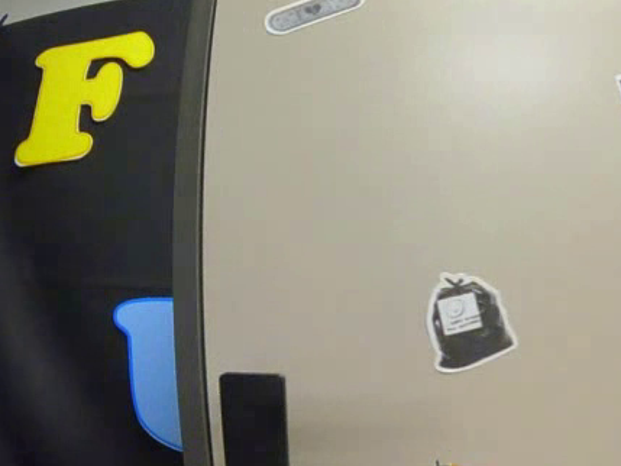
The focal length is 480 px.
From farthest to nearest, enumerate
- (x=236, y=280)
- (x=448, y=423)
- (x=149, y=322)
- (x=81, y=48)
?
(x=81, y=48) → (x=149, y=322) → (x=236, y=280) → (x=448, y=423)

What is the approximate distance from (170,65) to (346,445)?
0.854 metres

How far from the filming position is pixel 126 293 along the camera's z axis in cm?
75.5

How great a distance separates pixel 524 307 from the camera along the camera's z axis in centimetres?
20.8

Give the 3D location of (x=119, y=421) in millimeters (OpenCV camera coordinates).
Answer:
(-347, 379, 722)

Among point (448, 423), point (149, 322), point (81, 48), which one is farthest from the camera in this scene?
point (81, 48)

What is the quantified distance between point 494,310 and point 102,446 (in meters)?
0.800

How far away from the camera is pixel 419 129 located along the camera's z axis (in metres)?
0.235

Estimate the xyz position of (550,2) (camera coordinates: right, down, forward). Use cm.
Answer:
(14.8, -16.8, 23.0)

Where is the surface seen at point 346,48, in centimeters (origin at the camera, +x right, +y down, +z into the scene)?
(2.1, -12.3, 25.2)

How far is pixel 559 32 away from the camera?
226mm

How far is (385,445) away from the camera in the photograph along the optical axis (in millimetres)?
211

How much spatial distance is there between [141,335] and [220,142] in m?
0.572

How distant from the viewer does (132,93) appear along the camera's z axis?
32.65 inches

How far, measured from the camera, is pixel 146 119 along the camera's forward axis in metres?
0.816

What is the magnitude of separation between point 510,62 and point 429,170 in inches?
3.53

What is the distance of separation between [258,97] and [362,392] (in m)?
0.193

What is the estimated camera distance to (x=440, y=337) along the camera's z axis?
8.46 inches

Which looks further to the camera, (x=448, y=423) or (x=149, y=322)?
(x=149, y=322)

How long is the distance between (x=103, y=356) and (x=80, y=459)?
248 mm

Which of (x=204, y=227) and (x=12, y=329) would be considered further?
(x=12, y=329)

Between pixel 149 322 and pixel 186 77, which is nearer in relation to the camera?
pixel 186 77

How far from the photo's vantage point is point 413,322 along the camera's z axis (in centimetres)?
21.9
